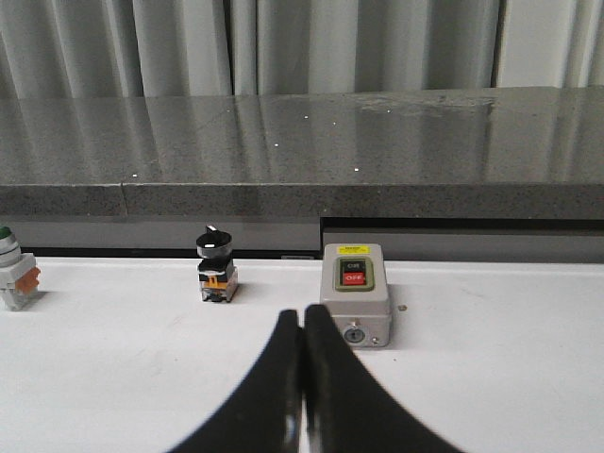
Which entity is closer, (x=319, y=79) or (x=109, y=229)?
(x=109, y=229)

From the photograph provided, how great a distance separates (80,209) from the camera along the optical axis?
0.54m

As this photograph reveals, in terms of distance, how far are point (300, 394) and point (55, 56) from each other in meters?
1.26

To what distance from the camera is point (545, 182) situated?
1.541 feet

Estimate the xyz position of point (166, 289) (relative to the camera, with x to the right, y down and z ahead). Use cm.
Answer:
(-14.0, 7.8, 49.3)

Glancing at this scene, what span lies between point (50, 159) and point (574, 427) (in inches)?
25.04

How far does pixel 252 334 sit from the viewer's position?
420 mm

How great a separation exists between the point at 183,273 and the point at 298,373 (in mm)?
459

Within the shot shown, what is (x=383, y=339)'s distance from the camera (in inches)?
15.29

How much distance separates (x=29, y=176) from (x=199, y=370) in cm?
33.9

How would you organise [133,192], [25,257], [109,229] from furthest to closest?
[109,229] > [133,192] > [25,257]

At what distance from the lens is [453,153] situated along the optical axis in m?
0.58

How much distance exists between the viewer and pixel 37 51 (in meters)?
1.11

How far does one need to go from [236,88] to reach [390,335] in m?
0.80

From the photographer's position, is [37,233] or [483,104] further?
[483,104]

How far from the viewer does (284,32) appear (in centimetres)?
102.5

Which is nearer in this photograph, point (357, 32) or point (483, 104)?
point (483, 104)

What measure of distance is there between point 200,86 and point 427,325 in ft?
2.76

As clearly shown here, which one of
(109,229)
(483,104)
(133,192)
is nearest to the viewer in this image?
(133,192)

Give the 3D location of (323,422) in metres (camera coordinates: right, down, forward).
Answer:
(0.004, 0.031, 0.069)

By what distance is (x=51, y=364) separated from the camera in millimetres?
391

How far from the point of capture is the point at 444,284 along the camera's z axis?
18.95 inches

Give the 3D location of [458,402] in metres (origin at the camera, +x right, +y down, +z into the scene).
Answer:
(0.116, 0.136, 0.340)
